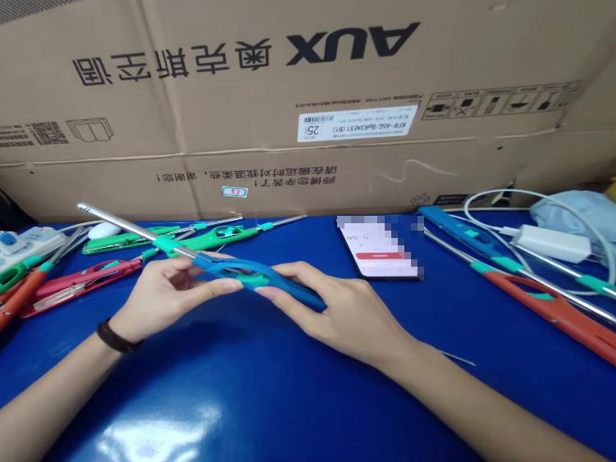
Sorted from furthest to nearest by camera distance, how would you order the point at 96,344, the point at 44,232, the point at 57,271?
the point at 44,232 → the point at 57,271 → the point at 96,344

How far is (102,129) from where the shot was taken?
0.955 ft

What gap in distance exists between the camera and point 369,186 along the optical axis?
474 millimetres

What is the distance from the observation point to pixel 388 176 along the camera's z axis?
1.512ft

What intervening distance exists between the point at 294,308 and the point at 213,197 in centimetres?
30.2

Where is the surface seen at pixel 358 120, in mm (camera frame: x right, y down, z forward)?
(63, -191, 363)

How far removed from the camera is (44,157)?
30.6 centimetres

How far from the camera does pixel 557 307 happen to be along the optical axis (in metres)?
0.378

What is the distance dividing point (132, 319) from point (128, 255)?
0.240 meters

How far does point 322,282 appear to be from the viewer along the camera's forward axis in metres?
0.221

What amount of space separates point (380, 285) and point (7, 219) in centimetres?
66.2

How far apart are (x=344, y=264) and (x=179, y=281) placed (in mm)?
229

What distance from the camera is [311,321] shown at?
0.727 ft

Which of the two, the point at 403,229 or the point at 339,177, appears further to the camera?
the point at 403,229

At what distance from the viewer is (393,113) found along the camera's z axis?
363 millimetres

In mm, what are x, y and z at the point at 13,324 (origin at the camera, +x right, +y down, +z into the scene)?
(-346, 153, 244)

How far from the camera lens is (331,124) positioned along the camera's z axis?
35.8 cm

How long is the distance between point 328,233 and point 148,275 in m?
0.302

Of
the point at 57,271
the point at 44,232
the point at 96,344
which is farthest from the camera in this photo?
the point at 44,232

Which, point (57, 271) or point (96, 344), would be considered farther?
point (57, 271)

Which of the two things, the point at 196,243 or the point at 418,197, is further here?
the point at 418,197

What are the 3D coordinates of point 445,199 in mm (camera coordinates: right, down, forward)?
(225, -75, 536)

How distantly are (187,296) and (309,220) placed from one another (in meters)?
0.313
